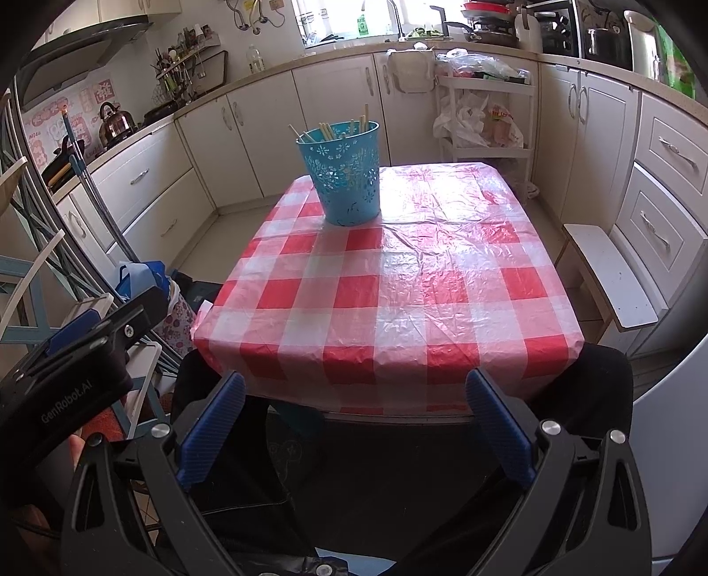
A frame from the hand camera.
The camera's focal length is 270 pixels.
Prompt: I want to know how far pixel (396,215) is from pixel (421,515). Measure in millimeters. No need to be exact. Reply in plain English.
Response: Estimated: 644 mm.

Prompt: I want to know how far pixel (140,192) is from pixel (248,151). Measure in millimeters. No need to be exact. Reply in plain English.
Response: Estimated: 614 mm.

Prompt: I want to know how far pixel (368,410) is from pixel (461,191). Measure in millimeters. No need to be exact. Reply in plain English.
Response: Estimated: 430 mm.

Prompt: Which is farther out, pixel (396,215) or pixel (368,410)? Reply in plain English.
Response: pixel (396,215)

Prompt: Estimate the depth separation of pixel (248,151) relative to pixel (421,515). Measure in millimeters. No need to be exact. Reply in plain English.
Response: Looks like 768 mm.

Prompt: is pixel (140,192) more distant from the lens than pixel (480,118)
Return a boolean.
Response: true

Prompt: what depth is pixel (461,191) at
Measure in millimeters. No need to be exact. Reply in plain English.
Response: Roughly 480 mm from the viewpoint.

